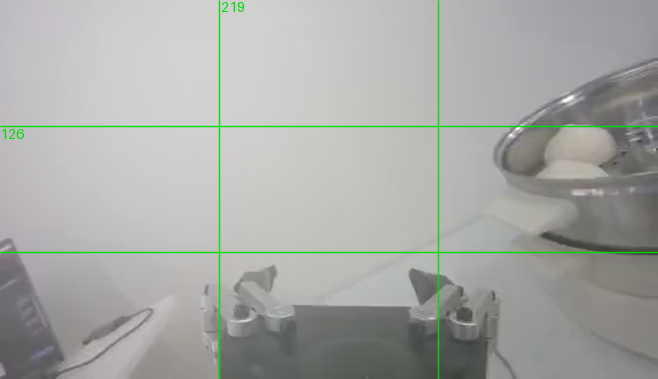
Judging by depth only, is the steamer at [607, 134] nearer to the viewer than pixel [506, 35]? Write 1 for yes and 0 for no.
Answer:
1
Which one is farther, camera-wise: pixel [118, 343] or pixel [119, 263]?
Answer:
pixel [119, 263]
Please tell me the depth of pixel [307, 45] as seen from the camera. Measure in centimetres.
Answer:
62.5
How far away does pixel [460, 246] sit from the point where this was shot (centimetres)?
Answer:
67.1
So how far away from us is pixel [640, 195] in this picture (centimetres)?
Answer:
24.5
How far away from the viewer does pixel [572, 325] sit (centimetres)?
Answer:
41.0
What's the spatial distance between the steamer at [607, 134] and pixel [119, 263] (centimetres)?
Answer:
90.6
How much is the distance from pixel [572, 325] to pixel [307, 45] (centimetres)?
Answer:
58.6
